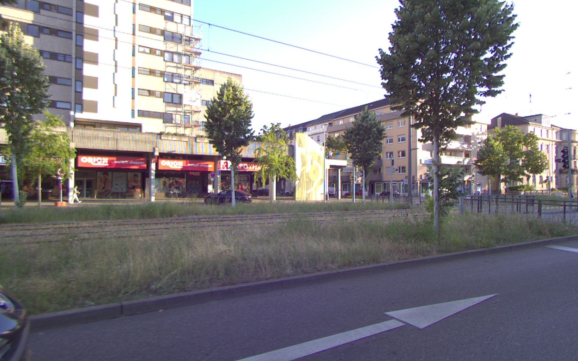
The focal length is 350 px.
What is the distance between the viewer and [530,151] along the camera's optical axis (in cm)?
3901

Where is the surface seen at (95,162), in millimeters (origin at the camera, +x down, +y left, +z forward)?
(-1625, 18520, 32725)

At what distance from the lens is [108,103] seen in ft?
136

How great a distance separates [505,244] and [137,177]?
3924 centimetres

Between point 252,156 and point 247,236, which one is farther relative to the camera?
point 252,156

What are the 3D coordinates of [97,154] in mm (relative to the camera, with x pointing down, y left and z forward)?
(-2422, 18360, 32862)

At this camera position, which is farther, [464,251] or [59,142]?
[59,142]

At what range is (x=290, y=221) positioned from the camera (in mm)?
7928

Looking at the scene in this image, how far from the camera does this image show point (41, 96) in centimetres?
1440

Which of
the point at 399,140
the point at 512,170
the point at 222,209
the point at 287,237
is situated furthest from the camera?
the point at 512,170

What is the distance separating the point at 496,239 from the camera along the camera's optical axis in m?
8.21

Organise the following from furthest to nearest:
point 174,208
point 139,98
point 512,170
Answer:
point 512,170
point 139,98
point 174,208

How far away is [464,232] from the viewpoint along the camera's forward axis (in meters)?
9.06

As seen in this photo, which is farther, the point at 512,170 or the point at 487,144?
the point at 512,170

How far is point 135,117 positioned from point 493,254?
39.5 m

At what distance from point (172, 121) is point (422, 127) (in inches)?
1720

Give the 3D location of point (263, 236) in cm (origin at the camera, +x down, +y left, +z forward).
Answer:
(116, 57, 753)

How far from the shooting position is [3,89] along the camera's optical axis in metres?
13.0

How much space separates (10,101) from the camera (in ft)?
44.9

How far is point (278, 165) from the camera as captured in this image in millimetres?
34685

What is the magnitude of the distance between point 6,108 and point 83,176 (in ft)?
89.5

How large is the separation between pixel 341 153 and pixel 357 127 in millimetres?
25164

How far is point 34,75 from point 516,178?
8780 centimetres
